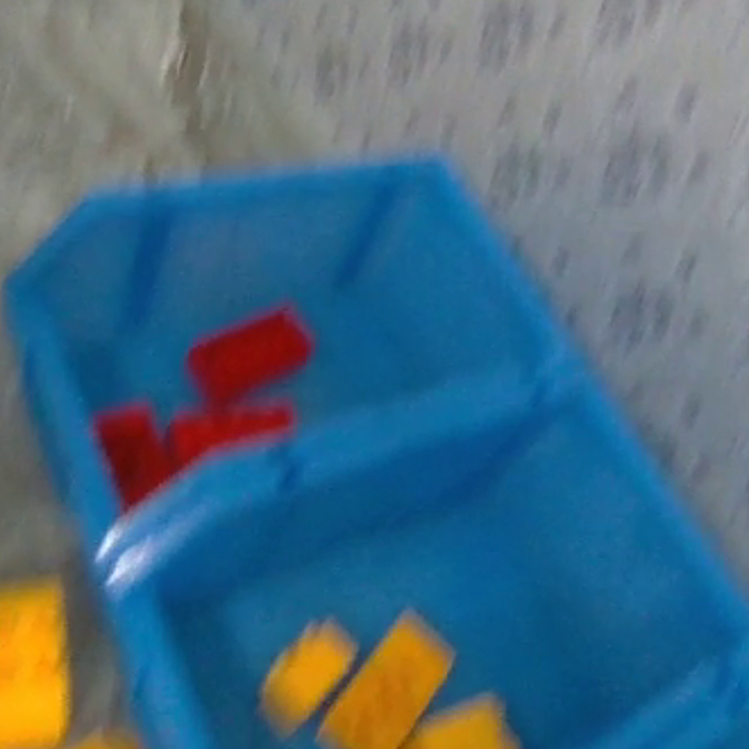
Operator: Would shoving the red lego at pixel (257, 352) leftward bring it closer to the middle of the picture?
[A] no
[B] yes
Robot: [A] no
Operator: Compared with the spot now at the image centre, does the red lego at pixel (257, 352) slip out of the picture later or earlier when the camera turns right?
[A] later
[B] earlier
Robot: [B] earlier
